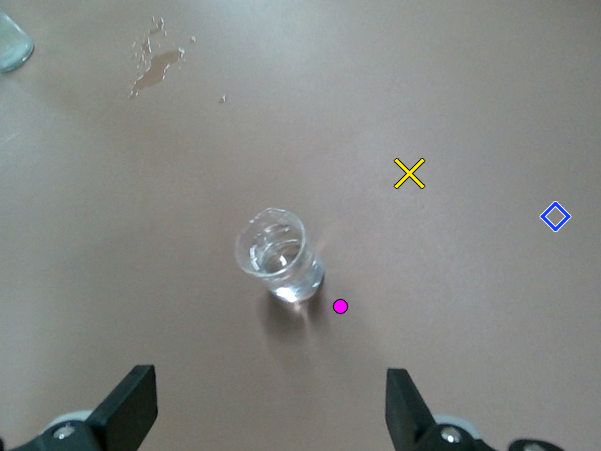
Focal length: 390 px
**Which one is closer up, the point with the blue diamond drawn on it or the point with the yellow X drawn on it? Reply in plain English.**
the point with the blue diamond drawn on it

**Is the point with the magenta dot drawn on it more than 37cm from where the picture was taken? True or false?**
false

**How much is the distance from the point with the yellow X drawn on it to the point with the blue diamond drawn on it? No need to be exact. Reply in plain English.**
Approximately 11cm.

